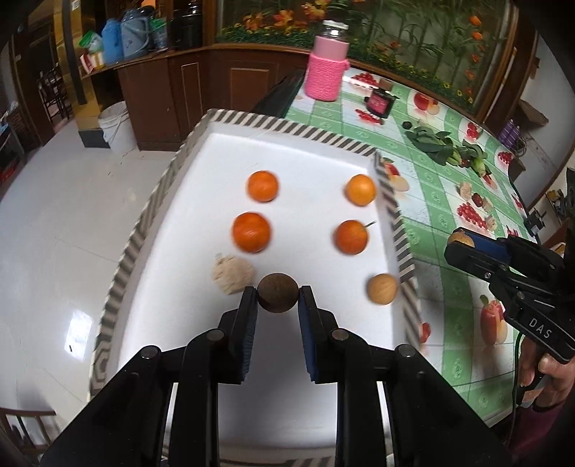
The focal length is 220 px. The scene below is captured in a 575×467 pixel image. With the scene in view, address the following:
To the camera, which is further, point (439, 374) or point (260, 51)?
point (260, 51)

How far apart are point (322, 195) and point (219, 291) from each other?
14.6cm

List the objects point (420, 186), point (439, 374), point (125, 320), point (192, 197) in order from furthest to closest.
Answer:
point (420, 186) → point (192, 197) → point (125, 320) → point (439, 374)

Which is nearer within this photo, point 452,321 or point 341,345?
point 341,345

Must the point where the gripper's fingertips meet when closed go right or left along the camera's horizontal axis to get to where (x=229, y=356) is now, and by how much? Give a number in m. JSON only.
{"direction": "left", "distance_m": 0.017}

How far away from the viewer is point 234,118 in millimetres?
241

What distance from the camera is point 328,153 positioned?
10.53 inches

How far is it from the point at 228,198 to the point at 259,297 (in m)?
0.124

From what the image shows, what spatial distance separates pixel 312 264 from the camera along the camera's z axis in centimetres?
18.7

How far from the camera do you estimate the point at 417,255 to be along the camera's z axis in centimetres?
21.5

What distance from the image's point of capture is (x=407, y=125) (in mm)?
391

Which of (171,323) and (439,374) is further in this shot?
(171,323)

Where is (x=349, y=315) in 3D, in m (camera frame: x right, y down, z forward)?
(0.059, 0.066, 0.167)

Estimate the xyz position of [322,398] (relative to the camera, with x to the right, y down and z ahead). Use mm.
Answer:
(33, 120, 128)

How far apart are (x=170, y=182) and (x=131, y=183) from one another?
1.363 metres

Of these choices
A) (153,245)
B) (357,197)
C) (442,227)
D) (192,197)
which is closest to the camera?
(153,245)

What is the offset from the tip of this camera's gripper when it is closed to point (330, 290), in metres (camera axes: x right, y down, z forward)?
(0.044, 0.011, 0.047)

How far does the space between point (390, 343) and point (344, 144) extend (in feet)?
0.763

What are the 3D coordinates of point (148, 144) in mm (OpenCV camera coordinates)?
(-949, -676, 1340)

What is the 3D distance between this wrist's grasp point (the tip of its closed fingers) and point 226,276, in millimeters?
42

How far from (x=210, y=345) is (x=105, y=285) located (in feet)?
3.784

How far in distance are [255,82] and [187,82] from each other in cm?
41.2

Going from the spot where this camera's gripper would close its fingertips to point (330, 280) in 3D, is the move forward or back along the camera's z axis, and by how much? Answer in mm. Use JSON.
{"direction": "forward", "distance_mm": 51}

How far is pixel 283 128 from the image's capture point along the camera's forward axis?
250 millimetres

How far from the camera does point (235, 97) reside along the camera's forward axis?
1.174m

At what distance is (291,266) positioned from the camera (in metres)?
0.184

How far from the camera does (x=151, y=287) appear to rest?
150 millimetres
